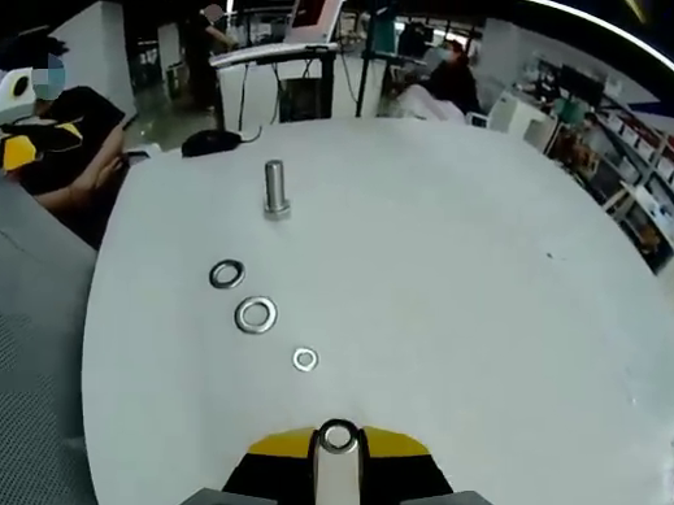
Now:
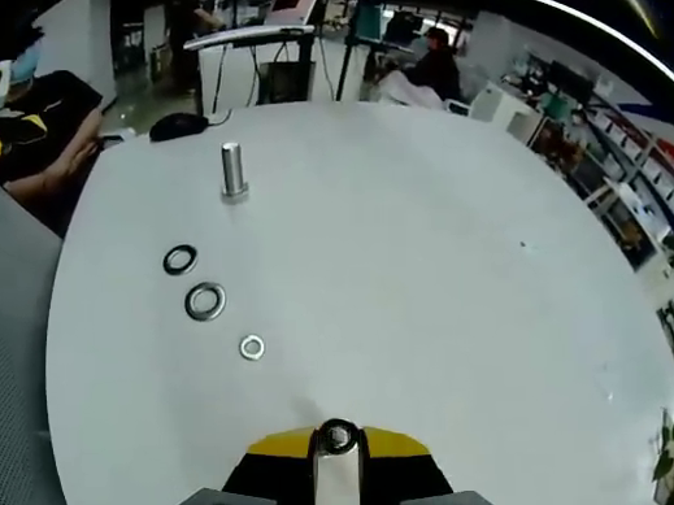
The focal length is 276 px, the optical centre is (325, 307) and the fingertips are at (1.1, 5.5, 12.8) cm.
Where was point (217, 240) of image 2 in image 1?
[262, 255]
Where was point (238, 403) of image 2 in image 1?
[292, 413]
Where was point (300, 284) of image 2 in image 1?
[349, 299]
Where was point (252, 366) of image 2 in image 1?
[306, 378]
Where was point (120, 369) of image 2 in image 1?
[165, 381]
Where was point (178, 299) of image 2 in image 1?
[226, 312]
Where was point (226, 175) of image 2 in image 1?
[269, 192]
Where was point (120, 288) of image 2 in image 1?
[162, 301]
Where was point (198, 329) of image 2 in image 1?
[249, 342]
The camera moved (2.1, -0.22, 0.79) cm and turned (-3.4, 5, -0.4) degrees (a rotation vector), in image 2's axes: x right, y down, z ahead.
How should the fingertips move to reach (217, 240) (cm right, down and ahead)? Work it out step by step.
In image 1: (262, 255)
Lens distortion: too large to triangulate
Depth by eye ≈ 25.0 cm
Right of the camera ≈ -10.6 cm
Down from the camera ≈ -6.6 cm
From the fingertips = (right, down, depth) - fingertips = (-10.6, -6.6, 25.0) - (1.1, 5.5, 12.8) = (-11.7, -12.1, 12.2) cm
Between the fingers? no
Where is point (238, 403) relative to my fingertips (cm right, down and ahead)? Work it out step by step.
In image 1: (292, 413)
Lens distortion: too large to triangulate
Depth by eye ≈ 18.0 cm
Right of the camera ≈ -6.2 cm
Down from the camera ≈ 6.8 cm
From the fingertips = (right, down, depth) - fingertips = (-6.2, 6.8, 18.0) - (1.1, 5.5, 12.8) = (-7.3, 1.3, 5.2) cm
Between the fingers? no
